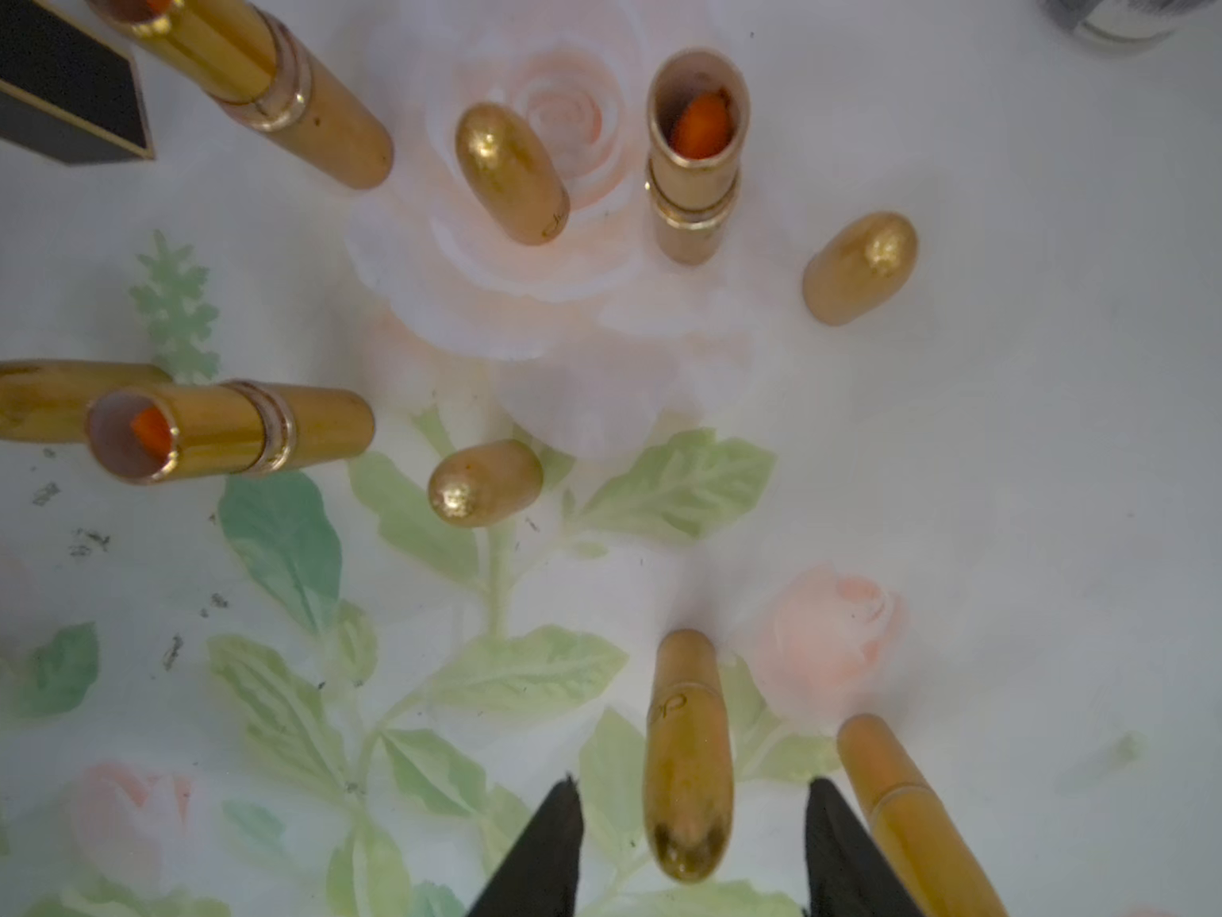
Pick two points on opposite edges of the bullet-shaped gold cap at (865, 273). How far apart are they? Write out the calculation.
Real span ~ 1.8 cm
Opposite edges: (837, 234), (884, 300)
Apparent span = sqrt((884 - 837)**2 + (300 - 234)**2) = 81 px
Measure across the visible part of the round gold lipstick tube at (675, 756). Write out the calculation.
Real span ~ 1.8 cm
Opposite edges: (645, 756), (731, 756)
Apparent span = 731 - 645 = 86 px
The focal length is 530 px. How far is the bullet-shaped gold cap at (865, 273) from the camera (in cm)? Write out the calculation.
Depth = focal length * real span / apparent span = 530 * 1.8 / 81 = 11.8 cm
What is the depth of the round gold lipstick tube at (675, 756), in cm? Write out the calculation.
Depth = focal length * real span / apparent span = 530 * 1.8 / 86 = 11.1 cm
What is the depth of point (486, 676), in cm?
16.3
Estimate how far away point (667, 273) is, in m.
0.145
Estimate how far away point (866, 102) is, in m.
0.139
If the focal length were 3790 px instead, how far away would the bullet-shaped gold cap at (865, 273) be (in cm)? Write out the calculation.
Depth = focal length * real span / apparent span = 3790 * 1.8 / 81 = 84.2 cm
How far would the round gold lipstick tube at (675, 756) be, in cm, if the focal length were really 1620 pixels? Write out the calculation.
Depth = focal length * real span / apparent span = 1620 * 1.8 / 86 = 33.9 cm
